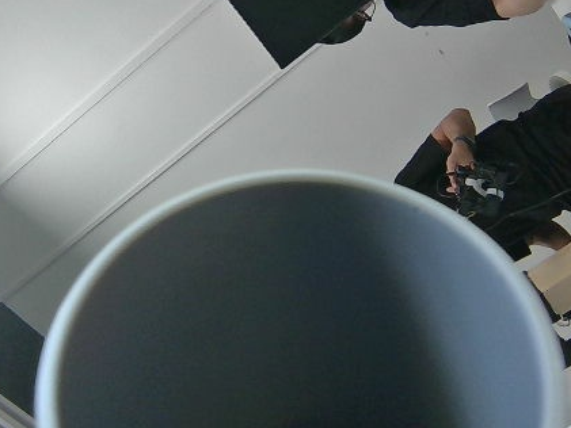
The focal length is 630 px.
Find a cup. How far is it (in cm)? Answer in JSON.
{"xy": [309, 316], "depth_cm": 14.7}
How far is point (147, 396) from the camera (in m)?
0.130
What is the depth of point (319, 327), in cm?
14.8
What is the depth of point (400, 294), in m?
0.136
